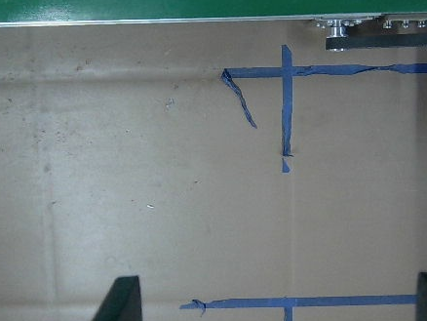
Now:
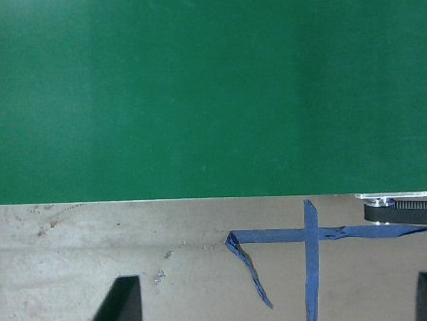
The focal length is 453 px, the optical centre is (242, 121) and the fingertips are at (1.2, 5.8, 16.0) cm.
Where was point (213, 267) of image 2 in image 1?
[212, 96]
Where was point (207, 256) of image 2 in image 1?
[206, 87]
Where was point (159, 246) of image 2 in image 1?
[170, 79]
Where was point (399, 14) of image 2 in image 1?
out of view
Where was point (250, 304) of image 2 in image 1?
[239, 125]
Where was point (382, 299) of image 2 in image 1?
[340, 122]
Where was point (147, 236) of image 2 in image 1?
[161, 72]
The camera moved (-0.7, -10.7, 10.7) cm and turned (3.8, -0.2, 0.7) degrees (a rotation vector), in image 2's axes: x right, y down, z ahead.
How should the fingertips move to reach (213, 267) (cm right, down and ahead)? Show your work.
In image 1: (212, 96)
Lens distortion: small
Corrected for the turn = (212, 96) rotated by (-3.8, 0.2, -0.7) degrees = (214, 126)
Disparity in y = 126 - 267 = -141 px
Pixels from centre = 126 - 121 = 5 px
Depth = (focal length * move down - pixels from centre * move ahead) / disparity = (453 * (-10.7) - 5 * 10.7) / (-141) = (-4847.1 - 53.5) / (-141) = -4900.6 / (-141) = 34.8 cm
Right of the camera = (x - centre x) * depth / focal length = (213 - 242) * 34.8 / 453 = -2.2 cm
Down from the camera = (y - centre y) * depth / focal length = (267 - 121) * 34.8 / 453 = 11.2 cm
From the fingertips = (right, down, depth) - fingertips = (-2.2, 11.2, 34.8) - (1.2, 5.8, 16.0) = (-3.4, 5.4, 18.8) cm
Between the fingers? no
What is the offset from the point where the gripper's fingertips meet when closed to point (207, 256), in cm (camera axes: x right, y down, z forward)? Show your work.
In image 1: (206, 87)
Lens distortion: small
Corrected for the turn = (206, 87) rotated by (-3.8, 0.2, -0.7) degrees = (207, 118)
Disparity in y = 118 - 256 = -138 px
Pixels from centre = 118 - 121 = -3 px
Depth = (focal length * move down - pixels from centre * move ahead) / disparity = (453 * (-10.7) - (-3) * 10.7) / (-138) = (-4847.1 - (-32.1)) / (-138) = -4815 / (-138) = 34.9 cm
Right of the camera = (x - centre x) * depth / focal length = (207 - 242) * 34.9 / 453 = -2.7 cm
Down from the camera = (y - centre y) * depth / focal length = (256 - 121) * 34.9 / 453 = 10.4 cm
From the fingertips = (right, down, depth) - fingertips = (-2.7, 10.4, 34.9) - (1.2, 5.8, 16.0) = (-3.9, 4.6, 18.9) cm
Between the fingers? no
